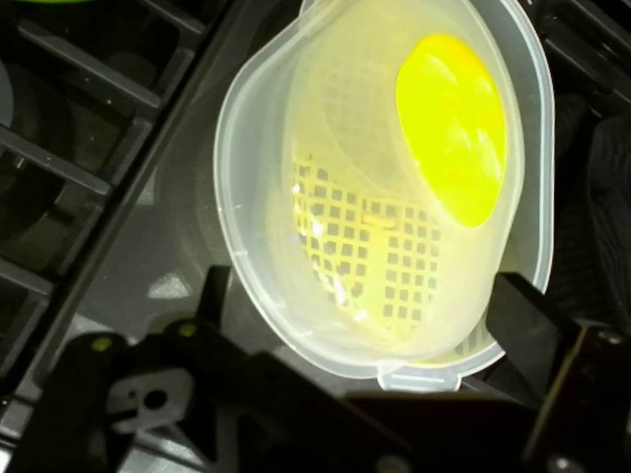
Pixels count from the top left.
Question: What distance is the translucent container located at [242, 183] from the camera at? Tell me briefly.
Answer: 19.3 centimeters.

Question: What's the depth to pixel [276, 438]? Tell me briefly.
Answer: 8.1 centimeters.

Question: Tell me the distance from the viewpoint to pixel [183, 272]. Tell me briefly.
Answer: Close to 27.2 centimeters.

